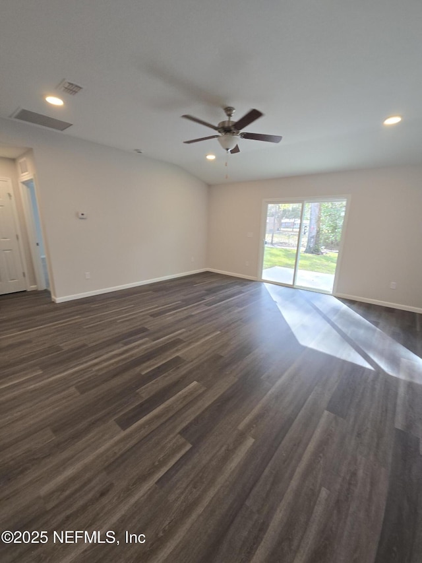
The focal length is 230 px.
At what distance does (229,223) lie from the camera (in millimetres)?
6621

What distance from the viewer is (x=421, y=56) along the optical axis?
1.93m

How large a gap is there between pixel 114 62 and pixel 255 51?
130 cm

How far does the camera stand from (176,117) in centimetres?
321

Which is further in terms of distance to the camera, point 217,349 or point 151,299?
point 151,299

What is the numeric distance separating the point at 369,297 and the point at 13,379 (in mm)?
5810

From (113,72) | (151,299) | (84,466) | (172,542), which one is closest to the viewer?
(172,542)

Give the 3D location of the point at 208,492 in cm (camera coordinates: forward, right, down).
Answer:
(134, -2, 124)

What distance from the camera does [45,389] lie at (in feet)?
7.05

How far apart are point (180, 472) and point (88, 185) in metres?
4.76

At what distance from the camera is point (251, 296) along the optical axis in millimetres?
4949

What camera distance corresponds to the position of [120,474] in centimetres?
143

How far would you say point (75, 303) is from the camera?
4312mm

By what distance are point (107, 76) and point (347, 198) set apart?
453cm

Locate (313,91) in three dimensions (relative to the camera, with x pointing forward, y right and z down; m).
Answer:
(2.49, 1.12, -2.07)

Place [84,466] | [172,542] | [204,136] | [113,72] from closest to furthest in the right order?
1. [172,542]
2. [84,466]
3. [113,72]
4. [204,136]

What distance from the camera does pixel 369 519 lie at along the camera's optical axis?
124cm

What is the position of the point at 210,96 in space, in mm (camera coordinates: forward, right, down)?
(2664, -12, -2159)

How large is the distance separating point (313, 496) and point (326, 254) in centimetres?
470

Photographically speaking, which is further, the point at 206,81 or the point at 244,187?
the point at 244,187

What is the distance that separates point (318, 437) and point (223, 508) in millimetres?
871

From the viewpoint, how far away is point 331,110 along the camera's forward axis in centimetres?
286

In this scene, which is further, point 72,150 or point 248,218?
point 248,218
